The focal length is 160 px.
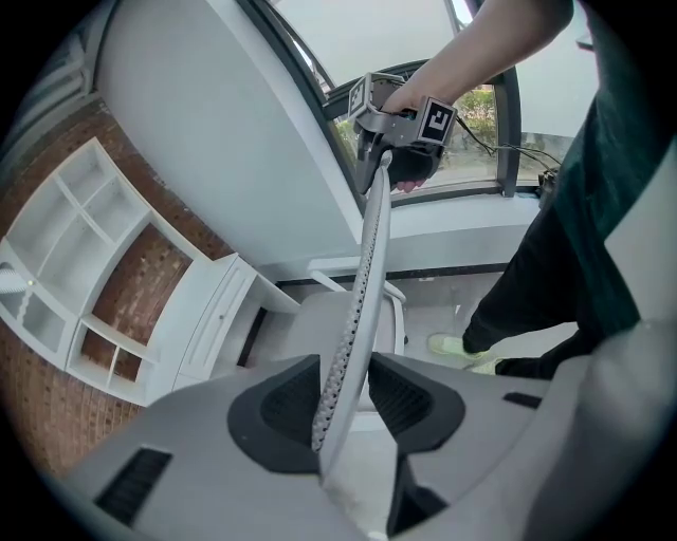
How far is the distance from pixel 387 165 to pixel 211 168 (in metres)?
0.970

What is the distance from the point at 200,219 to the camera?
1015 mm

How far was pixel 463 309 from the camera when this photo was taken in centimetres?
77.8

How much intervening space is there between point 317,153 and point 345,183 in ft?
0.896

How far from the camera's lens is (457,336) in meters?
0.713

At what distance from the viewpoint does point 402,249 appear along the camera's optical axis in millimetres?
893

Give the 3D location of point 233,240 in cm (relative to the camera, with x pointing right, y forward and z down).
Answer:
(-89.4, 116.7, -27.1)

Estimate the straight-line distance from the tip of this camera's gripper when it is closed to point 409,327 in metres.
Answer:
0.895

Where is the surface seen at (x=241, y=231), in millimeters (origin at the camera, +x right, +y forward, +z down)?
(-736, 1055, -305)

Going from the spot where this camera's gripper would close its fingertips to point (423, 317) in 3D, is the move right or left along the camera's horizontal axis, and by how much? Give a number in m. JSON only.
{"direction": "right", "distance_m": 0.481}

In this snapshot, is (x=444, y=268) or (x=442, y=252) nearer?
(x=442, y=252)

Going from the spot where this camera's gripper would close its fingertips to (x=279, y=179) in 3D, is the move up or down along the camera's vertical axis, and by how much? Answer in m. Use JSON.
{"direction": "up", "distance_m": 0.497}

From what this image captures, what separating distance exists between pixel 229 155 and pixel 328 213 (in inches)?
23.13

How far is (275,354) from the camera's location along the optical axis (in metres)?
1.183

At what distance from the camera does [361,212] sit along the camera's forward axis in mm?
1003

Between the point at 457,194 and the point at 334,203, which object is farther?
the point at 457,194

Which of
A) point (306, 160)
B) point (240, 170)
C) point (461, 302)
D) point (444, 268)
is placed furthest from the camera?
point (444, 268)

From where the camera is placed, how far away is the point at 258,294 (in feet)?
3.718

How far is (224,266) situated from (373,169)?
804 millimetres

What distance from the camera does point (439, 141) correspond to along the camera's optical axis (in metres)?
0.146

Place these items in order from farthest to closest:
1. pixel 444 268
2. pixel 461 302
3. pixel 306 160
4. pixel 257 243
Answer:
pixel 257 243 > pixel 444 268 > pixel 461 302 > pixel 306 160

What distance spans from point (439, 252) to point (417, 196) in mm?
398

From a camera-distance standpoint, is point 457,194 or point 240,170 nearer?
point 240,170

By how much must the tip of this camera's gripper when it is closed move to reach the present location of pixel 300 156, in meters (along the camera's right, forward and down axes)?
(-0.171, 0.450, -0.531)

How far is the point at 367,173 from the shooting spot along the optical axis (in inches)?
9.15

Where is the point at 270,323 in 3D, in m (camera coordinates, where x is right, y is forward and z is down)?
(-0.662, 1.389, 0.482)

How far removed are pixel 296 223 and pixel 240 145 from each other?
19.50 inches
